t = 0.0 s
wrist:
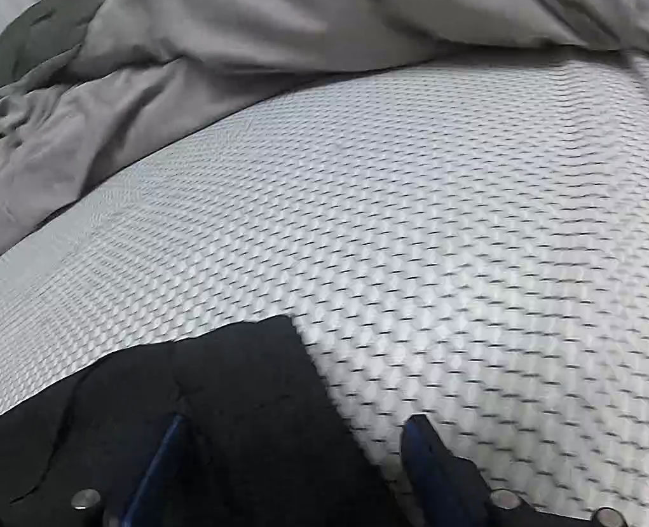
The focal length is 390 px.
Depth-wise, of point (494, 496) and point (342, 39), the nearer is point (494, 496).
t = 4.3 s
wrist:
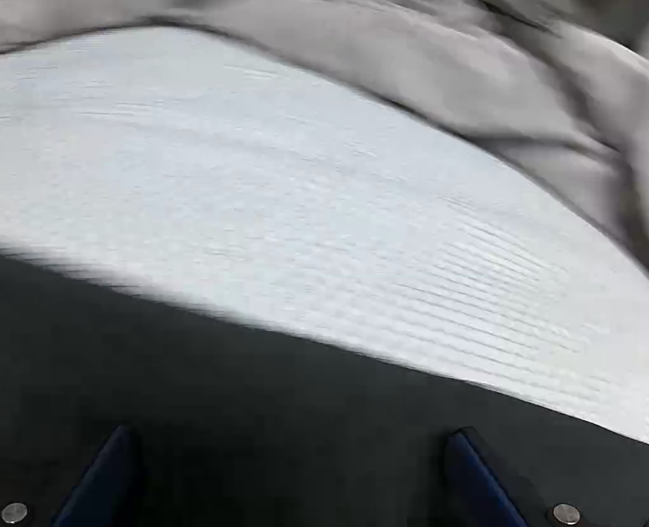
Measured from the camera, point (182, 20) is 37.2 cm away.
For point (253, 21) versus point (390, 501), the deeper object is point (253, 21).
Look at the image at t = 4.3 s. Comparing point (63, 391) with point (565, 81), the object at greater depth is point (565, 81).
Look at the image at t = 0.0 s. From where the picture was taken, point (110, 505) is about 6.4 cm away.
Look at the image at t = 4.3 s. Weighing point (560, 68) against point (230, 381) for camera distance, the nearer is point (230, 381).
